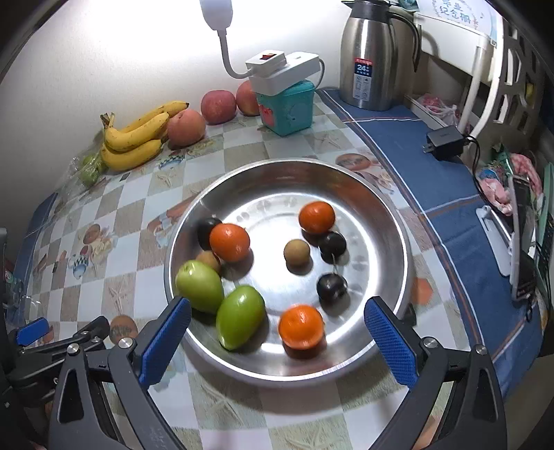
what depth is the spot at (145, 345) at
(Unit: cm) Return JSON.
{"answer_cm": 6.4}
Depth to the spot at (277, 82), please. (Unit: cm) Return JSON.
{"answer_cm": 22.7}
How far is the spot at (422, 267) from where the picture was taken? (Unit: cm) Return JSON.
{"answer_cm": 18.6}
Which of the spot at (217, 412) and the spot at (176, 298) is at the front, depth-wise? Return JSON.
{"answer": "spot at (176, 298)"}
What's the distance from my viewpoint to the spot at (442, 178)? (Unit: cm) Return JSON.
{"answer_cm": 24.7}
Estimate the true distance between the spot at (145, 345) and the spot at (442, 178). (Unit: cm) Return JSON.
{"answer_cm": 38.8}
